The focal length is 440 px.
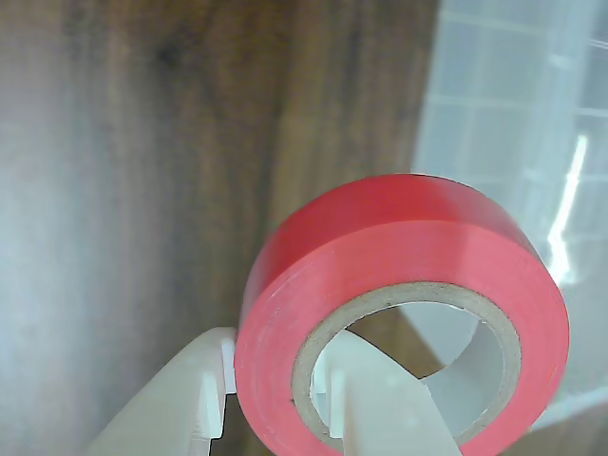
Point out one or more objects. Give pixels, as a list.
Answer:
- ring wall [399,247]

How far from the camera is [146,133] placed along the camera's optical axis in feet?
0.51

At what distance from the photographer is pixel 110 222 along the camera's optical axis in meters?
0.16

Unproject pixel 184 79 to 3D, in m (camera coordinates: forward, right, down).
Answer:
(0.154, -0.042, -0.051)

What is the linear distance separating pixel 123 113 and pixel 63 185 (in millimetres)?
40

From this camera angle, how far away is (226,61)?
0.515 feet

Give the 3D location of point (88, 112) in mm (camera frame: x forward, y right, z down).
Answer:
(146, -78, -39)

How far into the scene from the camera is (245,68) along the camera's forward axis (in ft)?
0.53

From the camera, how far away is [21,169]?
0.15 m

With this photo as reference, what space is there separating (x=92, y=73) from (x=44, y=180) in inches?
1.87

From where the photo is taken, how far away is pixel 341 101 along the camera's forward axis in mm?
180

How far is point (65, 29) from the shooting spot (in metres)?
0.13

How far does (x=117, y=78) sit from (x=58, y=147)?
0.04m

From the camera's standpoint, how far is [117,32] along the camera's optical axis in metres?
0.14

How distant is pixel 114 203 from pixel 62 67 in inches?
2.29
